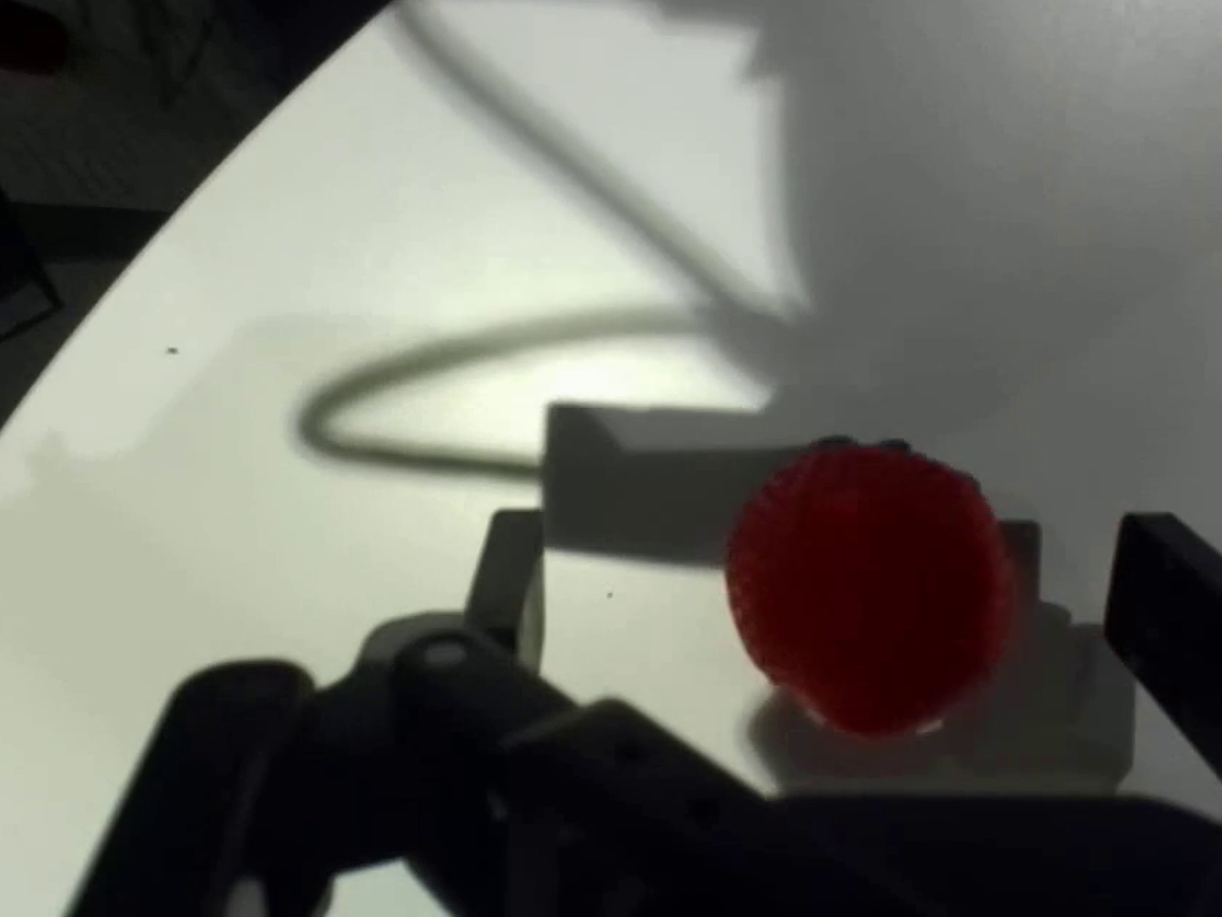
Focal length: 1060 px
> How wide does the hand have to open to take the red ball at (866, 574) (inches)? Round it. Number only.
2
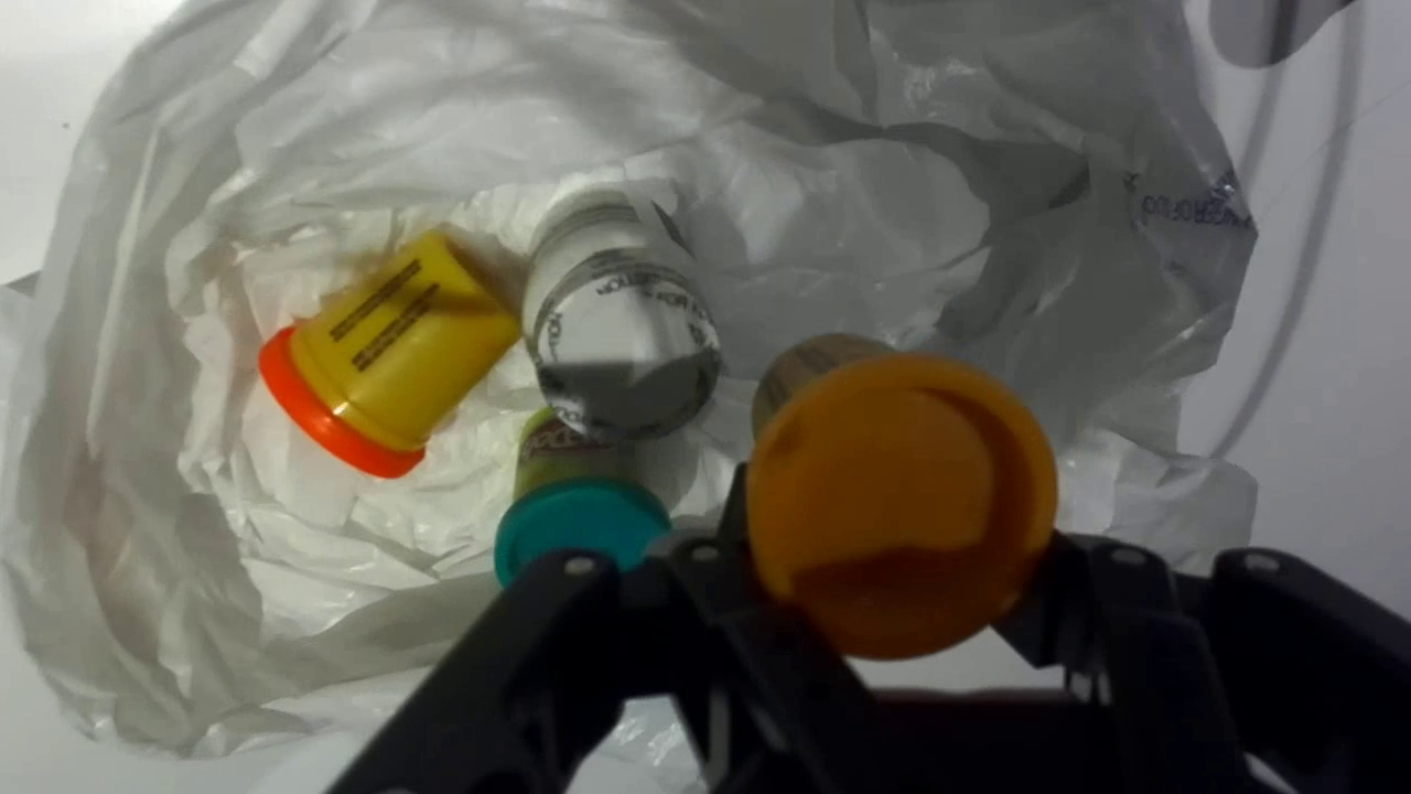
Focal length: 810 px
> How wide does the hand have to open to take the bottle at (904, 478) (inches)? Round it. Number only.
2
